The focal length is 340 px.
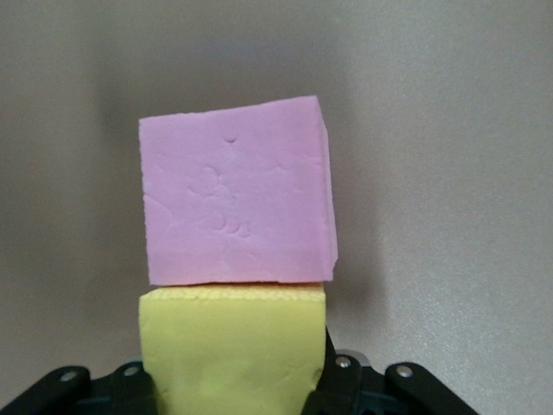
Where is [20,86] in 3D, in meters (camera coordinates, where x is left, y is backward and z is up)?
(0.153, -0.196, 0.072)

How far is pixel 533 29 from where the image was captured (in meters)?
0.146

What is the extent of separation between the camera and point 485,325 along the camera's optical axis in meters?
0.149

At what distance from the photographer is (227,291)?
10.3 centimetres

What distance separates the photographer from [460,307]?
15.1 cm

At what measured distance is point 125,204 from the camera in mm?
182

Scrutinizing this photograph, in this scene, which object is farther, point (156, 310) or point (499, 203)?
point (499, 203)

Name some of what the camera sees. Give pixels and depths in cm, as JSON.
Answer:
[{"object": "yellow block", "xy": [232, 350], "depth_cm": 9.8}]

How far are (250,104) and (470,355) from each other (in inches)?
6.24

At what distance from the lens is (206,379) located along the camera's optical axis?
9.9cm

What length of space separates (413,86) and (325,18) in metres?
0.055

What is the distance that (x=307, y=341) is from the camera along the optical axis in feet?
0.314

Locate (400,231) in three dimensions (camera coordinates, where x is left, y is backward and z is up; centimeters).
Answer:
(-5.7, -15.7, -1.1)

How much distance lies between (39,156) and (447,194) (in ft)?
0.726

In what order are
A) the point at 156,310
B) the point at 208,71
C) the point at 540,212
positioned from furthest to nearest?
the point at 208,71
the point at 540,212
the point at 156,310

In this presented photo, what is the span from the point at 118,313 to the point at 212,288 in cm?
10.4

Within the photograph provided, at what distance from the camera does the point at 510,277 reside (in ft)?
0.483

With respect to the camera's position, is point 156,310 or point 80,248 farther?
point 80,248
